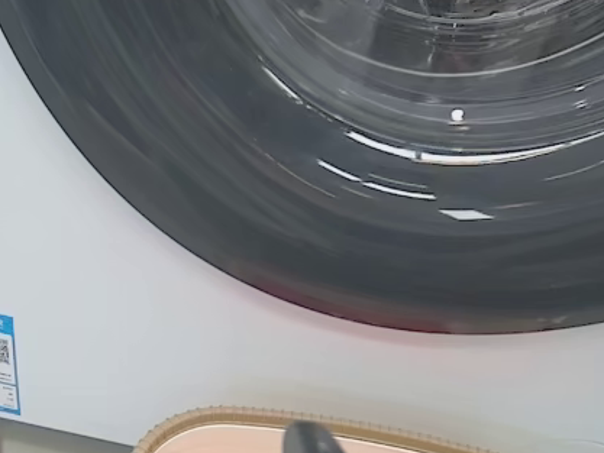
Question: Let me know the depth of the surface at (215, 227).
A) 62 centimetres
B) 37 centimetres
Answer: B) 37 centimetres

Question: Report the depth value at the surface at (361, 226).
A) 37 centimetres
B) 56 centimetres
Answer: A) 37 centimetres

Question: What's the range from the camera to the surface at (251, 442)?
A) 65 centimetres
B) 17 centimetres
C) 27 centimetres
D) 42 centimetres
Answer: D) 42 centimetres

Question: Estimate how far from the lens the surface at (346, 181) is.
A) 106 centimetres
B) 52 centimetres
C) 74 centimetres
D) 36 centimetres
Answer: D) 36 centimetres

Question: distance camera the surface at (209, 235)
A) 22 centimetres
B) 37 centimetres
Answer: B) 37 centimetres

